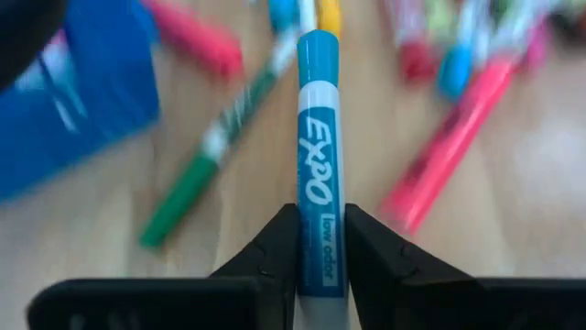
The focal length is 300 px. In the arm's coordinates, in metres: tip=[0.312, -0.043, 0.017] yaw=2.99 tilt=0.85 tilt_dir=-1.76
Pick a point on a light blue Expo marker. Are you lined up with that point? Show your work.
Light blue Expo marker: pixel (319, 165)
Going straight down, the gripper lands at: (322, 219)
Gap right in the image ≈ -0.003 m
Gap up in the image ≈ 0.012 m
Image right, in the arm's axes = (cos(yaw), sin(yaw)) = (cos(2.99), sin(2.99)) = (-0.989, 0.151)
Image up, in the arm's axes = (-sin(yaw), cos(yaw)) = (-0.151, -0.989)
Move = gap right * image right + gap up * image up = -0.003 * (-0.989, 0.151) + 0.012 * (-0.151, -0.989) = (0.001, -0.012) m
Goal = tip + move = (0.312, -0.043) + (0.001, -0.012) = (0.313, -0.055) m
Length of the move = sqrt(0.001^2 + (-0.012)^2) = 0.012 m
Lined up (within 0.02 m)? 0.012 < 0.02, so yes
